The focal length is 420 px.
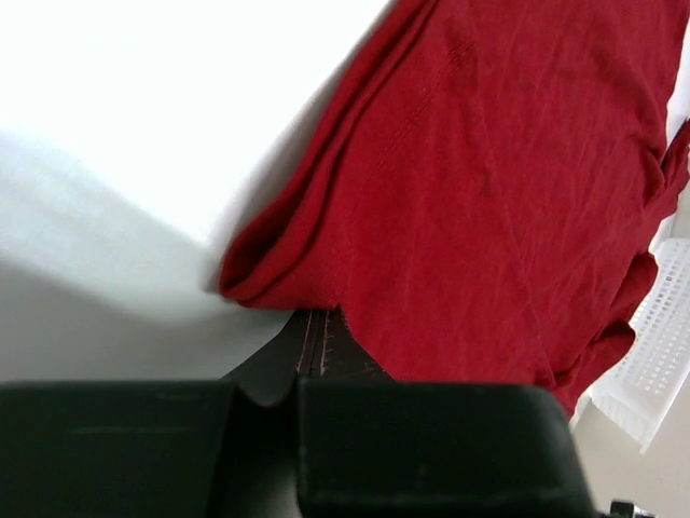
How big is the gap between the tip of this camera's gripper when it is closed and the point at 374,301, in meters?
0.025

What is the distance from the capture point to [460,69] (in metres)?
0.156

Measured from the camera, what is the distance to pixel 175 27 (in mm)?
88

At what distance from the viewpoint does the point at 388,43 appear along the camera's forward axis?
0.129m

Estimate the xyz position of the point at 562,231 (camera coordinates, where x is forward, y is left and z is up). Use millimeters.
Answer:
(305, -163, 23)

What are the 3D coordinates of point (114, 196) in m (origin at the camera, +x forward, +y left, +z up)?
(0.093, 0.049, 0.015)

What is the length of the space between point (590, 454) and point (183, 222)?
3.069 feet

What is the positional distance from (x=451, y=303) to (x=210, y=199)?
0.149 meters

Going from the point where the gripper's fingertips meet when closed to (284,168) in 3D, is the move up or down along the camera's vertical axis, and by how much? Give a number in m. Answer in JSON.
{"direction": "up", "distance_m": 0.044}

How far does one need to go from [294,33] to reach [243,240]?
0.182ft

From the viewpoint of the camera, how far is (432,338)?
0.717 ft

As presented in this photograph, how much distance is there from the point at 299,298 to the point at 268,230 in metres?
0.023

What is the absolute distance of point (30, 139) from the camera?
0.258ft

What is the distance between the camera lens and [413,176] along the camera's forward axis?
0.511ft

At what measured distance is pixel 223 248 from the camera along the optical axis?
0.384 ft

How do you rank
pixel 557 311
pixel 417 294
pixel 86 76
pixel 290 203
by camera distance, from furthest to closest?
pixel 557 311
pixel 417 294
pixel 290 203
pixel 86 76

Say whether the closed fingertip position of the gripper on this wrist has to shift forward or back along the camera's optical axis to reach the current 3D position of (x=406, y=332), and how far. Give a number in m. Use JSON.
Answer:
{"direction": "forward", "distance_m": 0.048}

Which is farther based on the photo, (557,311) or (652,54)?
(557,311)

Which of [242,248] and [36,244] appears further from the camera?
[242,248]

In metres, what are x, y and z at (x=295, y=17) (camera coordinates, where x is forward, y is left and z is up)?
(0.107, 0.010, 0.062)

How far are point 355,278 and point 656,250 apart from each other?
29.17 inches

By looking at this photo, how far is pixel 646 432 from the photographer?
73.2 centimetres

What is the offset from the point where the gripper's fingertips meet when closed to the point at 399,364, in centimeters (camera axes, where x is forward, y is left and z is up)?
(5.2, -3.5, -3.1)

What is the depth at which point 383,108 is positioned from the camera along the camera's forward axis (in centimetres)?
13.5

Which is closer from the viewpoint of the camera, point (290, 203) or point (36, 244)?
point (36, 244)

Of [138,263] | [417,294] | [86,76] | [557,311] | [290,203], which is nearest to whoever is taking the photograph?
[86,76]

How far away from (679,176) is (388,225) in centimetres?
54.9
